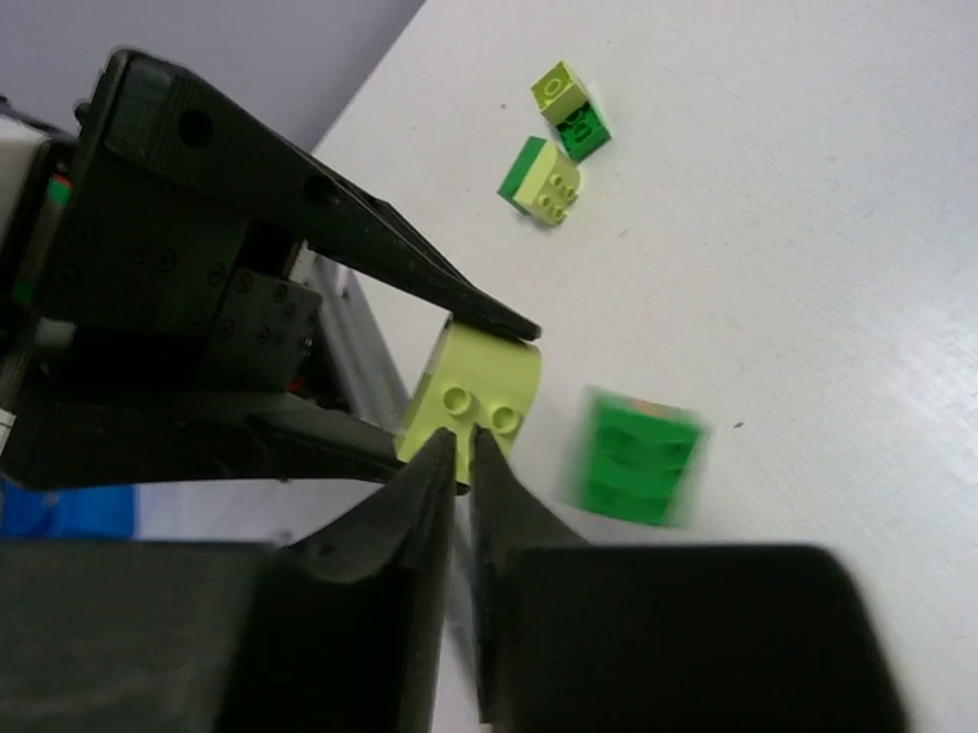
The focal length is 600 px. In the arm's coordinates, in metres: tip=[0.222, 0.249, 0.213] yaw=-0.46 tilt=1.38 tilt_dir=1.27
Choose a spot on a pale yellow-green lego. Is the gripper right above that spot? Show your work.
Pale yellow-green lego: pixel (544, 194)
Where the gripper would land: (573, 485)
Gap right in the picture ≈ -0.077 m
Gap up in the picture ≈ 0.240 m
Picture right, in the arm's axes = (cos(yaw), sin(yaw)) = (cos(-0.46), sin(-0.46)) = (0.896, -0.444)
Picture up, in the arm's axes = (-sin(yaw), cos(yaw)) = (0.444, 0.896)
Move = gap right × picture right + gap up × picture up = -0.077 × (0.896, -0.444) + 0.240 × (0.444, 0.896) = (0.038, 0.249) m
Goal = tip + move = (0.222, 0.249) + (0.038, 0.249) = (0.260, 0.498) m
Length of the move = √(0.038² + 0.249²) = 0.252 m
Lined up (within 0.02 m)? 0.252 ≥ 0.02, so no
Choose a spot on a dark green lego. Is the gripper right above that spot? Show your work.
Dark green lego: pixel (639, 443)
Where the gripper would land: (573, 485)
Gap right in the picture ≈ 0.023 m
Gap up in the picture ≈ 0.009 m
Picture right, in the arm's axes = (cos(yaw), sin(yaw)) = (cos(-0.46), sin(-0.46)) = (0.896, -0.444)
Picture up, in the arm's axes = (-sin(yaw), cos(yaw)) = (0.444, 0.896)
Move = gap right × picture right + gap up × picture up = 0.023 × (0.896, -0.444) + 0.009 × (0.444, 0.896) = (0.025, -0.002) m
Goal = tip + move = (0.222, 0.249) + (0.025, -0.002) = (0.247, 0.247) m
Length of the move = √(0.025² + (-0.002)²) = 0.025 m
Lined up (within 0.02 m)? 0.025 ≥ 0.02, so no
